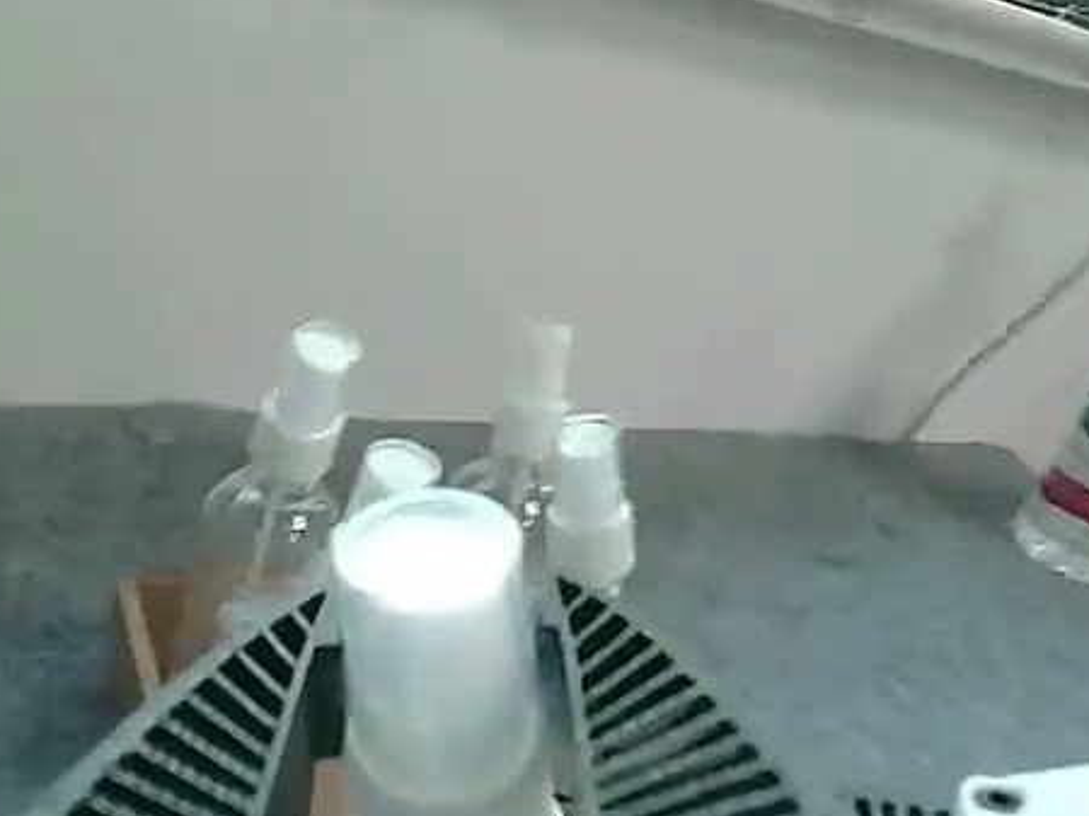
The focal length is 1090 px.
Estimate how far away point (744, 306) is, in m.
0.604
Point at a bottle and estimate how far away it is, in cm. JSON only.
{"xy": [267, 519], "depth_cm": 29.4}
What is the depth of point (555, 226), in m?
0.532
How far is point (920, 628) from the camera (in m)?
0.517
